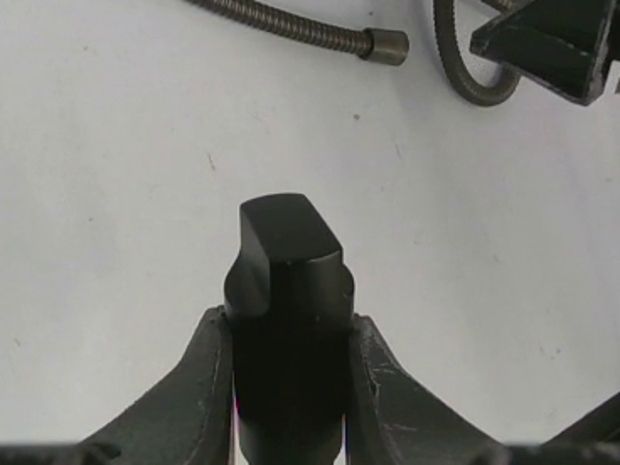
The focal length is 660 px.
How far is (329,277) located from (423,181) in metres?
0.316

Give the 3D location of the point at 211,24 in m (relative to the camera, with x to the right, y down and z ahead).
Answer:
(-0.052, -0.109, 0.347)

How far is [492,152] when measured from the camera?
0.466 meters

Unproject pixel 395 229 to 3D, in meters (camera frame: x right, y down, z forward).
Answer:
(0.052, -0.001, 0.404)

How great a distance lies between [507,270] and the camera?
0.461 m

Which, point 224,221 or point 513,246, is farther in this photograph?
point 513,246

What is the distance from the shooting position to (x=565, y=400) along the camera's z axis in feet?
1.579

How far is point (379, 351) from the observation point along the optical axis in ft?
0.380

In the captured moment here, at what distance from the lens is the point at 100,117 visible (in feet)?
1.005

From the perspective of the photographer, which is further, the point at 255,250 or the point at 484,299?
the point at 484,299

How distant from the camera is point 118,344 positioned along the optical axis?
298 millimetres

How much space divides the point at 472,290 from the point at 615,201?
0.198 m

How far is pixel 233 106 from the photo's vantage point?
1.144ft

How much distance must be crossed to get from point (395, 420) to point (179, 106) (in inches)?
10.60

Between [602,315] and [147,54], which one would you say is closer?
[147,54]

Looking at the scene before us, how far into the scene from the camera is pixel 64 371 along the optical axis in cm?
28.3

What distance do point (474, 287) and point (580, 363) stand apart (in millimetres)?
128

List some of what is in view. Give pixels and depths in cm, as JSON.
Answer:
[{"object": "black fitting", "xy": [287, 258], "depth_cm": 11.5}]
